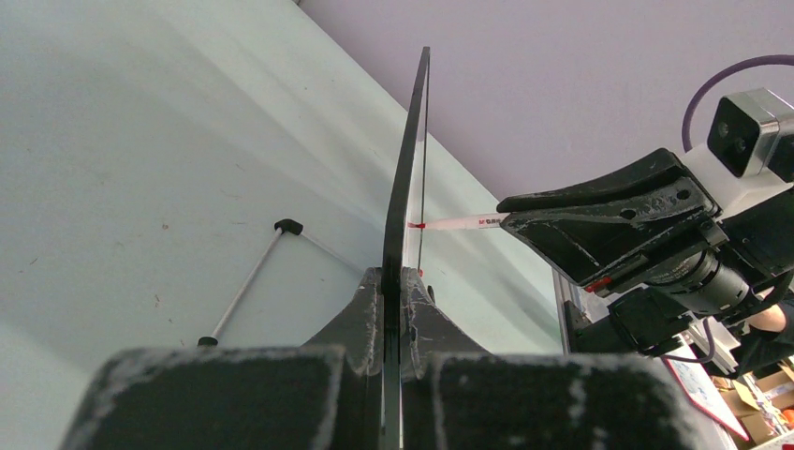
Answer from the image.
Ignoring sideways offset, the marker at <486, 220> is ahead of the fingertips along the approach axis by 11 cm.
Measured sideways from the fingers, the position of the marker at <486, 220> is 6 cm to the right.
